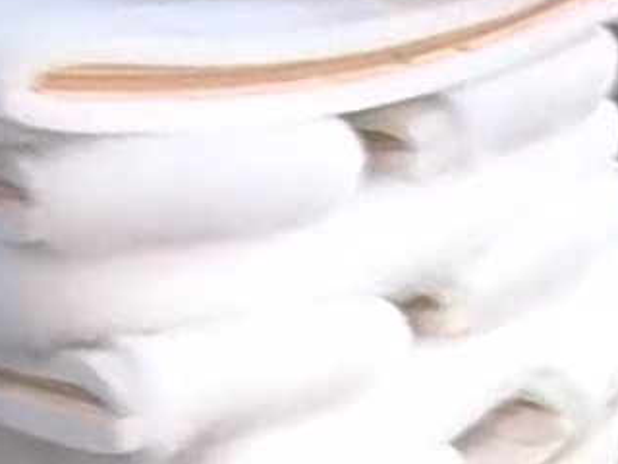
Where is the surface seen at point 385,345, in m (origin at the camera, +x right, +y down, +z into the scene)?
(0.043, 0.063, 0.687)

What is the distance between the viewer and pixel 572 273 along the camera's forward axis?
80.4 centimetres

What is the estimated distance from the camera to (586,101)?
0.782 metres

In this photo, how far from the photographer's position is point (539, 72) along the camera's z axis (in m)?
0.751

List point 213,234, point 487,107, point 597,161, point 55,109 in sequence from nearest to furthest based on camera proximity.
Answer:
1. point 55,109
2. point 213,234
3. point 487,107
4. point 597,161

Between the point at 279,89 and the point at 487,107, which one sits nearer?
the point at 279,89

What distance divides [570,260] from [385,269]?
17.2 cm

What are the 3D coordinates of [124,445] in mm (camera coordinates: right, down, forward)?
(-85, 98, 571)

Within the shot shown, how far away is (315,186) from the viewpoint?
0.652 meters

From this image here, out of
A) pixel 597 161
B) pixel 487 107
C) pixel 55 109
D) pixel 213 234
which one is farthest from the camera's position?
pixel 597 161

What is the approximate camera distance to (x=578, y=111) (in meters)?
0.778

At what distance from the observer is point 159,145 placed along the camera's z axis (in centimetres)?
59.0

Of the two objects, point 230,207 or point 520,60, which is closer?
point 230,207

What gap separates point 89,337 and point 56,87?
0.120 m

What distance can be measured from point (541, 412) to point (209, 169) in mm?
312

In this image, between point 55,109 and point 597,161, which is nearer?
point 55,109

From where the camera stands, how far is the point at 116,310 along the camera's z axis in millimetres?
595

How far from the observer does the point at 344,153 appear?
0.667 metres

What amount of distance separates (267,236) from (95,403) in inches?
4.69

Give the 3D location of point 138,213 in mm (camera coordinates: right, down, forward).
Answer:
(-82, -9, 589)

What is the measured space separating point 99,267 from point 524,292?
30.1 centimetres

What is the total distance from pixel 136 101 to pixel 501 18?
247 millimetres

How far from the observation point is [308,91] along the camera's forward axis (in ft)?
2.131
